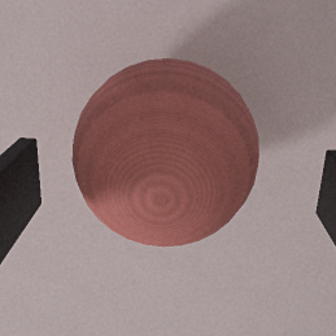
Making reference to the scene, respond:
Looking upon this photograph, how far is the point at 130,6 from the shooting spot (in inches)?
5.51

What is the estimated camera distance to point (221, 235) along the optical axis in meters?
0.191

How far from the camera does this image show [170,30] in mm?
144

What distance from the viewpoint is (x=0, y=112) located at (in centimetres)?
16.6

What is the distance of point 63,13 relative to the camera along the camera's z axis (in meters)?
0.143

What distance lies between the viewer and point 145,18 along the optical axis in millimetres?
142

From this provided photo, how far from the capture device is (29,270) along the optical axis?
0.207 m

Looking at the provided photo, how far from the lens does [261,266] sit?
19.8 cm

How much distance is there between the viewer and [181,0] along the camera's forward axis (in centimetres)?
13.8

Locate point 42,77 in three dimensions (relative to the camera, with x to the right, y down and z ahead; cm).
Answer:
(-5.5, -4.1, 15.7)
